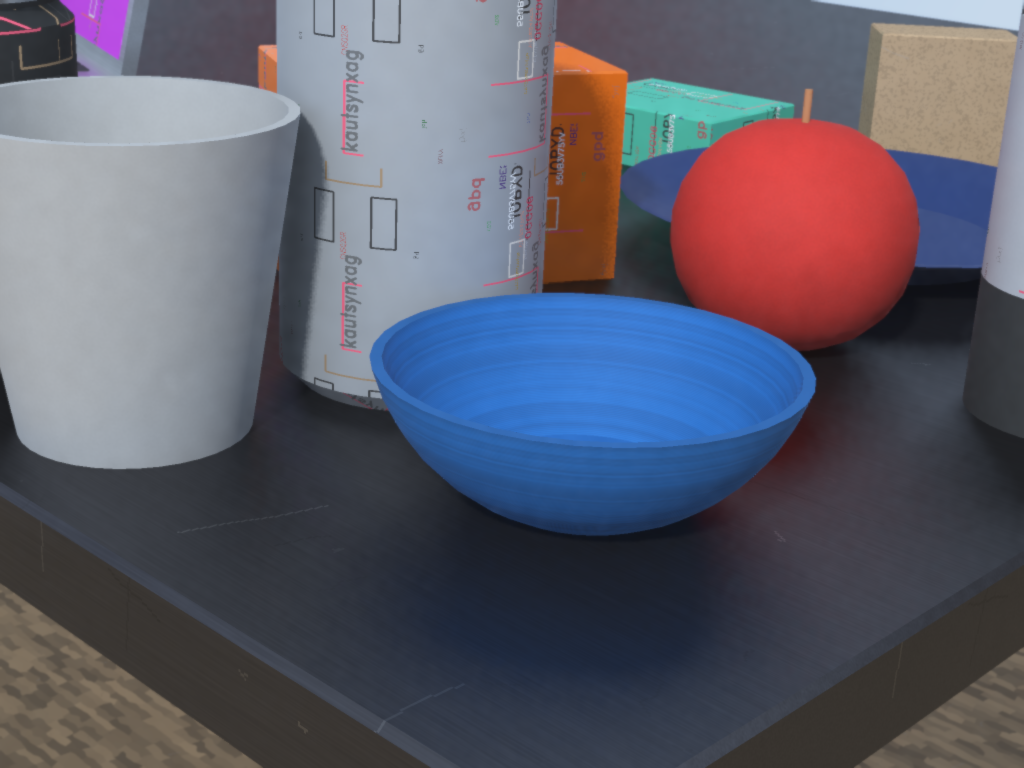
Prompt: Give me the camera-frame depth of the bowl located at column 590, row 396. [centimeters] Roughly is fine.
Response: That's 44 cm.

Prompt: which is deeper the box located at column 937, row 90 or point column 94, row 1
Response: Point column 94, row 1 is the more distant one.

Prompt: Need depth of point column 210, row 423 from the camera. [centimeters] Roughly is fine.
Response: Roughly 41 cm from the viewpoint.

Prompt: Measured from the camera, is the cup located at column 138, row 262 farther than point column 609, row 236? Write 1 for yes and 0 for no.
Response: 0

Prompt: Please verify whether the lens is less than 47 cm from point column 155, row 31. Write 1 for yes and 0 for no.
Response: 0

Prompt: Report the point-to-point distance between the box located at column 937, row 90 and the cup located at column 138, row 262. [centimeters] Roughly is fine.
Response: Somewhere around 47 cm.

